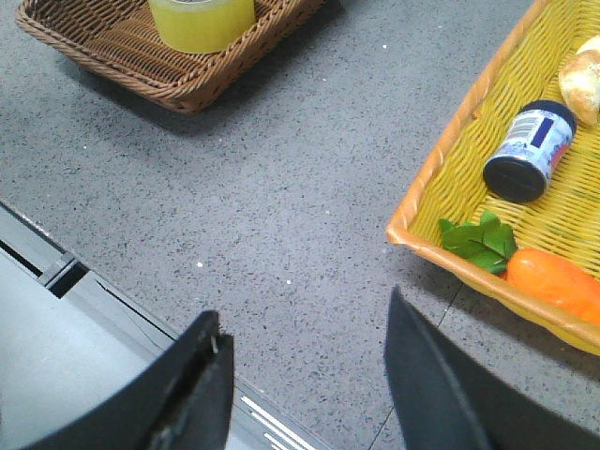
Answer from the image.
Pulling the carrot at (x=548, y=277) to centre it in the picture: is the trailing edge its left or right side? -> right
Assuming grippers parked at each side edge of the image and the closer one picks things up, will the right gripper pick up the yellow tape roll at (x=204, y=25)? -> no
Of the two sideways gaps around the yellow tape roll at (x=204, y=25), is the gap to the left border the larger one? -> no
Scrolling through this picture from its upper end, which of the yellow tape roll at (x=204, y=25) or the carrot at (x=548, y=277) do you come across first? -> the yellow tape roll
